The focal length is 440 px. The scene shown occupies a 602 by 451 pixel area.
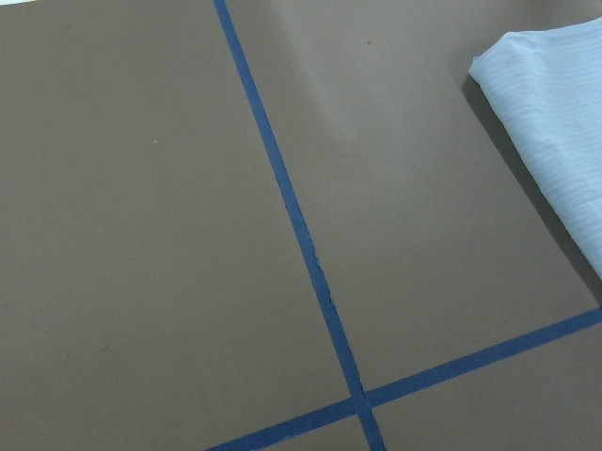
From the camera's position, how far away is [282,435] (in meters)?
0.265

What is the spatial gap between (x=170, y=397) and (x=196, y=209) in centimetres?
12.9

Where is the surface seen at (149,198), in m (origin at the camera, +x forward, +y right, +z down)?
(0.321, -0.112, -0.022)

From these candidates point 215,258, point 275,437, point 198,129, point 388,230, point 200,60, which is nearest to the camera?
point 275,437

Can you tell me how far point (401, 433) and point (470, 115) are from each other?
0.267m

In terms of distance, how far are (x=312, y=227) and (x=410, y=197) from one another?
0.270 ft

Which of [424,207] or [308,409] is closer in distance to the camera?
[308,409]

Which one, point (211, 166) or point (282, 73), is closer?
point (211, 166)

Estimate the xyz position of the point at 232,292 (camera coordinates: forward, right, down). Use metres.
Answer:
(0.298, -0.047, 0.044)

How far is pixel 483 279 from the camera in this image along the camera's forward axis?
318 millimetres

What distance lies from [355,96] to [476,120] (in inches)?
4.25

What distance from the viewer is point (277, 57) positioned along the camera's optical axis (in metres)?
0.387

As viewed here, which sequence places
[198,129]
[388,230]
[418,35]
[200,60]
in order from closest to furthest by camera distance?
[388,230], [198,129], [200,60], [418,35]

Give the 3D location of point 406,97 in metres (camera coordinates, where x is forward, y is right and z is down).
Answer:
(0.383, 0.092, -0.115)

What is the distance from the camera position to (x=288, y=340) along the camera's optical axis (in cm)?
28.8

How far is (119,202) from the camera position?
318mm

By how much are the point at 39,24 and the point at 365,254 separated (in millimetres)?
343

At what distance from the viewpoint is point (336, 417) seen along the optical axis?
0.272 metres

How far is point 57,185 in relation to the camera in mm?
319

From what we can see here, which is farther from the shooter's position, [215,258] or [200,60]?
[200,60]

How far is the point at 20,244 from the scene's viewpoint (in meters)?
0.299

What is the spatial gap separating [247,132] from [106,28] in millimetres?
165

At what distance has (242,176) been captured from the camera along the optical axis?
1.100 feet
